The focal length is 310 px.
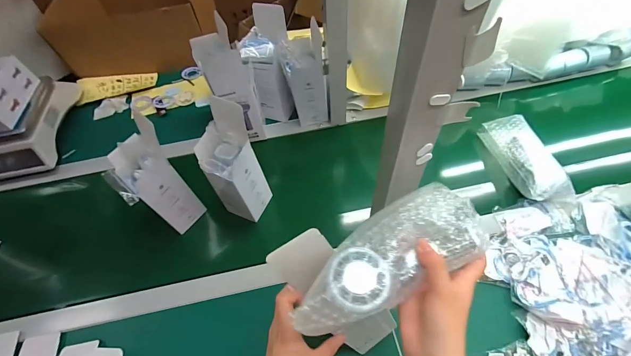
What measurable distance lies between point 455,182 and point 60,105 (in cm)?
114.1

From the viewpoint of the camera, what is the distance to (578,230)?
0.557 m

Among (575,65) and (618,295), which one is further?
(575,65)

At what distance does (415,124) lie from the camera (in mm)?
265

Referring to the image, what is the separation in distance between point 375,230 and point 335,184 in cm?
71.8

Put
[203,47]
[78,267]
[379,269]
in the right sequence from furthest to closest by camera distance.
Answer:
[78,267]
[203,47]
[379,269]

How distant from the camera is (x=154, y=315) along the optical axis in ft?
1.684

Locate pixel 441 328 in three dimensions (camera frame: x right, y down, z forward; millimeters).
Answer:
(111, 133, 270)

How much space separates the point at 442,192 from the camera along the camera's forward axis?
0.316 metres

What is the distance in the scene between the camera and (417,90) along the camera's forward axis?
23.4cm

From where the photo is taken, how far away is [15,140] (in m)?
0.661

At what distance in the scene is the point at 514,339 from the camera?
1.520ft

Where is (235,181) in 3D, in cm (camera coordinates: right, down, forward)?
(-13.1, 0.6, 50.0)

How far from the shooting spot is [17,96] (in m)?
0.667

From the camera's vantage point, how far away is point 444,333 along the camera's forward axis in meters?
0.268

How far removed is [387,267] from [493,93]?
0.683 m

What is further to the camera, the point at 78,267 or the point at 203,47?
the point at 78,267

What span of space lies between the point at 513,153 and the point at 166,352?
2.419ft

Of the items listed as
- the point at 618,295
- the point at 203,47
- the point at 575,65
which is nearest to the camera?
the point at 618,295

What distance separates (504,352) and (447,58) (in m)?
0.463

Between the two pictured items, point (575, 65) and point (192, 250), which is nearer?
point (575, 65)

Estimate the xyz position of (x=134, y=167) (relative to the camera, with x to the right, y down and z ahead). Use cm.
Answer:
(-31.2, -1.8, 52.6)

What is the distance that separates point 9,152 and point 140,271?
440 mm
